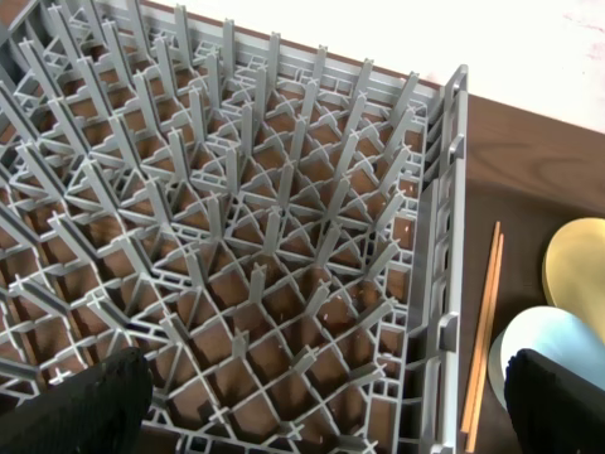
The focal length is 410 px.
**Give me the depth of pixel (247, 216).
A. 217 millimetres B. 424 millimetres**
B

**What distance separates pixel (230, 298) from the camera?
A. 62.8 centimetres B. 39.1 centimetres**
B

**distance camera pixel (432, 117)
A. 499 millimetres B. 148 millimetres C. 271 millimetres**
A

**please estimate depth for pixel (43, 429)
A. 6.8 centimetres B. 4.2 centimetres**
A

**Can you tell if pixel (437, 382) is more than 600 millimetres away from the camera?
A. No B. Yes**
A

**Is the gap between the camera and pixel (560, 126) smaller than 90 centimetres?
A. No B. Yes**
B

